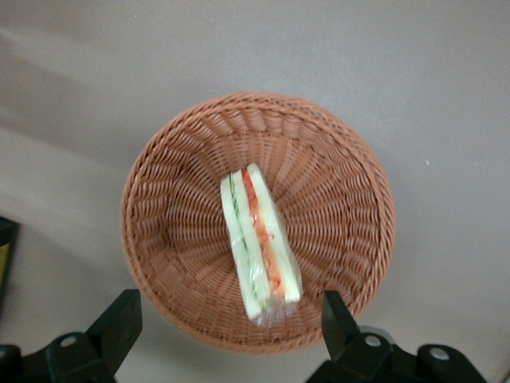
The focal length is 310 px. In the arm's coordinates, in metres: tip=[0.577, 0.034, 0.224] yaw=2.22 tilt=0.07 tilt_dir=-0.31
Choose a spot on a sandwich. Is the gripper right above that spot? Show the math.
Sandwich: pixel (259, 240)
Where the gripper would land: (252, 219)
Offset right in the picture ~ 0.007 m
Offset up in the picture ~ -0.015 m
Picture right, in the arm's axes = (cos(yaw), sin(yaw)) = (cos(2.22), sin(2.22)) = (-0.605, 0.797)
Picture up, in the arm's axes = (-sin(yaw), cos(yaw)) = (-0.797, -0.605)
Move = offset right * picture right + offset up * picture up = 0.007 * (-0.605, 0.797) + (-0.015) * (-0.797, -0.605) = (0.008, 0.015) m
Target = tip + move = (0.577, 0.034) + (0.008, 0.015) = (0.585, 0.049) m
Distance to move = sqrt(0.008**2 + 0.015**2) = 0.017 m
Lined up (within 0.02 m)? 0.017 < 0.02, so yes
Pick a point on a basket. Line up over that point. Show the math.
Basket: pixel (176, 240)
Where the gripper would land: (252, 219)
Offset right in the picture ~ -0.099 m
Offset up in the picture ~ -0.046 m
Picture right, in the arm's axes = (cos(yaw), sin(yaw)) = (cos(2.22), sin(2.22)) = (-0.605, 0.797)
Picture up, in the arm's axes = (-sin(yaw), cos(yaw)) = (-0.797, -0.605)
Move = offset right * picture right + offset up * picture up = -0.099 * (-0.605, 0.797) + (-0.046) * (-0.797, -0.605) = (0.097, -0.051) m
Target = tip + move = (0.577, 0.034) + (0.097, -0.051) = (0.674, -0.017) m
Distance to move = sqrt(0.097**2 + (-0.051)**2) = 0.110 m
Lined up before the move (within 0.02 m)? 0.110 >= 0.02, so no
